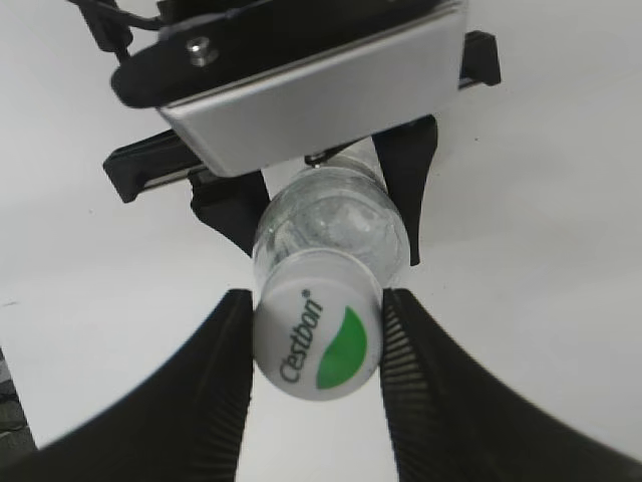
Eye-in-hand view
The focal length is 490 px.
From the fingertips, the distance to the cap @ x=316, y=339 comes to 0.2 inches.
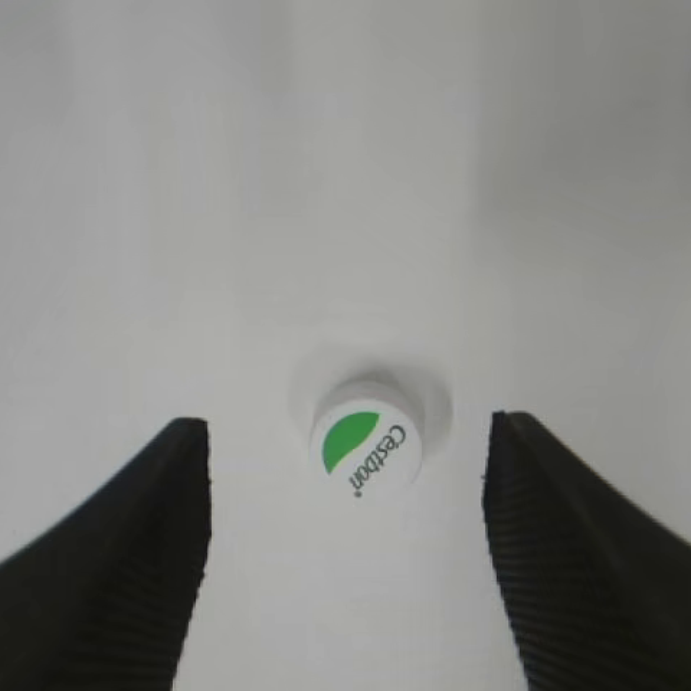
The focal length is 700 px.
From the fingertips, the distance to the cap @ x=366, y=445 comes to 3.2 inches.
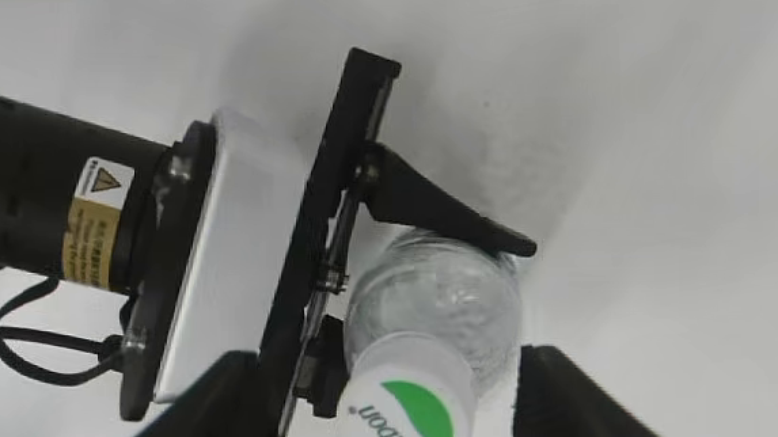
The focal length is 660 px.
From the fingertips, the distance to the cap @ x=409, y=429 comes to 1.5 inches.
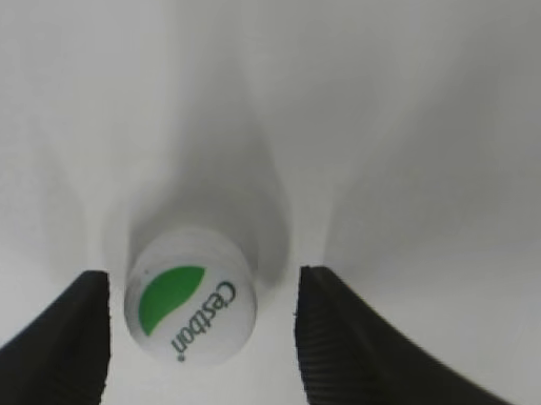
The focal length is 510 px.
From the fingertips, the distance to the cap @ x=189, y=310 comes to 0.2 inches.
